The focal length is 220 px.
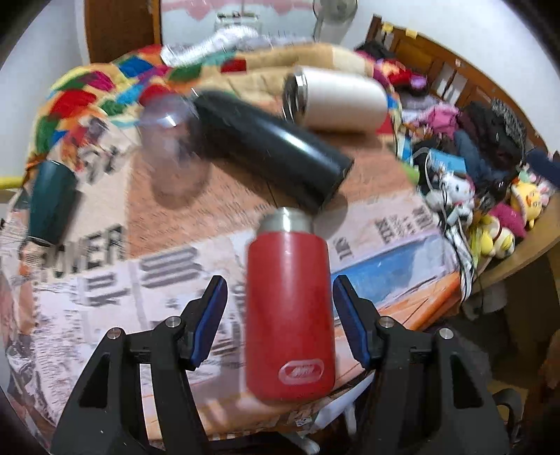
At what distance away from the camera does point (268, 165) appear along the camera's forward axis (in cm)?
18.8

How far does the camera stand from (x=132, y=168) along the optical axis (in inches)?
8.37

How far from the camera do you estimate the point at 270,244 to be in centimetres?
13.5

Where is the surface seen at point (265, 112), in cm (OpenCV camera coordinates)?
(-1.5, -11.3, 19.4)

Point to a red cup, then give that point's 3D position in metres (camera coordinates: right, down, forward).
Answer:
(288, 311), at (0.005, 0.048, 0.115)

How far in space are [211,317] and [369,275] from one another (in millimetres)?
158

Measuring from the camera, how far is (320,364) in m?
0.10

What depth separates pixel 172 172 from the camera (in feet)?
0.61

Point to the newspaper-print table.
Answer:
[105,273]

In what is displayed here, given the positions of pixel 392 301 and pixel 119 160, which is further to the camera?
pixel 119 160

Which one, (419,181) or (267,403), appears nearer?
(267,403)

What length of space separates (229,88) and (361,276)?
56.7cm

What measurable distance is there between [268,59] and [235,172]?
1.760ft

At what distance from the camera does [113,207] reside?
0.19 meters

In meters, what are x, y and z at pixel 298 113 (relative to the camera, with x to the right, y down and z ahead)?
(0.022, -0.137, 0.236)

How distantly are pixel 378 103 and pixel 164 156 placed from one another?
271 mm

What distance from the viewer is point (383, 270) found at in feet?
0.64

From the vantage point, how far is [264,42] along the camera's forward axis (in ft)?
1.77

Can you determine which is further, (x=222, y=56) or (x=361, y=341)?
(x=222, y=56)
